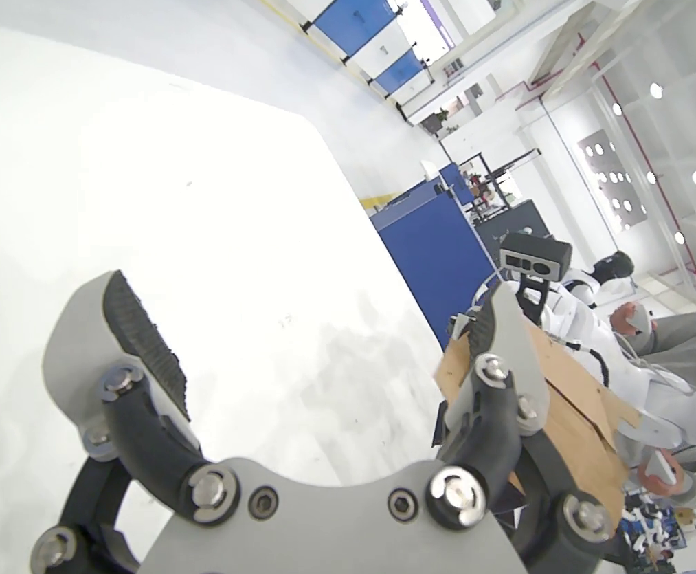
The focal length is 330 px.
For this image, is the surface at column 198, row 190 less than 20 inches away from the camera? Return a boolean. True
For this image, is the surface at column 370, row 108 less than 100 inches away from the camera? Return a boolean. False
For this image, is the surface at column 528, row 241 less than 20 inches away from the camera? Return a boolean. True
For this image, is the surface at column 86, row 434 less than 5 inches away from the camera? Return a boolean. True
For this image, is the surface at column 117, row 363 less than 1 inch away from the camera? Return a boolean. False
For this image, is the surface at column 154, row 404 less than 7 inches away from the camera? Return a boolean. True
